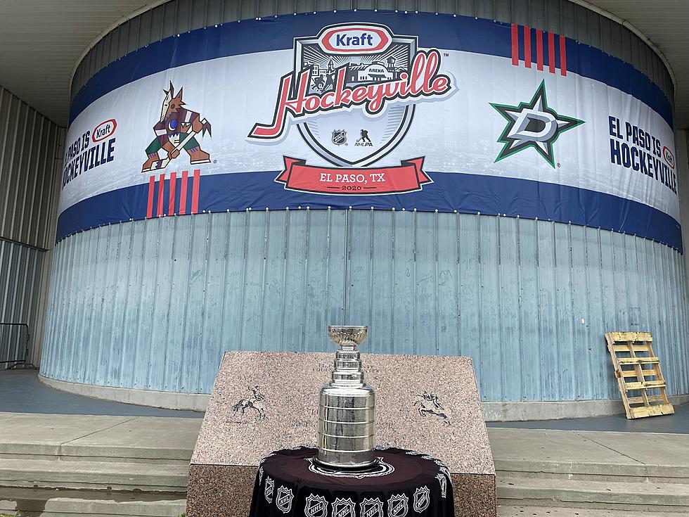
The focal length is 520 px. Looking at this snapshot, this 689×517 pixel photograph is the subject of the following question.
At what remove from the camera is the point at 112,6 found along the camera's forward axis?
29.7 feet

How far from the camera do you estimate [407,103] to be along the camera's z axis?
7500 mm

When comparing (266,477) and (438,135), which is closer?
(266,477)

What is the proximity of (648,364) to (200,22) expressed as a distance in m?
8.99

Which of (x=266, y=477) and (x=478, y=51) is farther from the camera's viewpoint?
(x=478, y=51)

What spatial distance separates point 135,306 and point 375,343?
379 cm

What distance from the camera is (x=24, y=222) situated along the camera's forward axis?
13.2 metres

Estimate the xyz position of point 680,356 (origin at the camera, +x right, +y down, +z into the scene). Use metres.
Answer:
(5.71, 1.66, 8.80)

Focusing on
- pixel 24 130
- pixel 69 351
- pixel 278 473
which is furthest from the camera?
pixel 24 130

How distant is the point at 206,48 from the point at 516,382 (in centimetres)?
686

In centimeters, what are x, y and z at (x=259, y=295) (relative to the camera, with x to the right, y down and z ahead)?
(-122, 52, 738)

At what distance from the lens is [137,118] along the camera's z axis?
28.2ft

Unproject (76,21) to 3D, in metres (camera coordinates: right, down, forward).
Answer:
(-4.97, -4.40, 9.60)

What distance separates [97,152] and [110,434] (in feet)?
18.9

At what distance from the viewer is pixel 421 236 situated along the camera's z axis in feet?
24.0

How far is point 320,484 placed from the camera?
2.16m

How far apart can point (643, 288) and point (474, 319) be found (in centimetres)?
326

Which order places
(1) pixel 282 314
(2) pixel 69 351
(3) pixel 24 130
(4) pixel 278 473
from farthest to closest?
(3) pixel 24 130 → (2) pixel 69 351 → (1) pixel 282 314 → (4) pixel 278 473

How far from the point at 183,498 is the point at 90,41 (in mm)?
9387

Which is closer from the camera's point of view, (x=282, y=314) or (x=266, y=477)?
(x=266, y=477)

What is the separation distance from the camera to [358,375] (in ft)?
7.95

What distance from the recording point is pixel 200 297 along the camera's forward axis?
24.9ft

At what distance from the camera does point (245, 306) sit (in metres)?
7.39
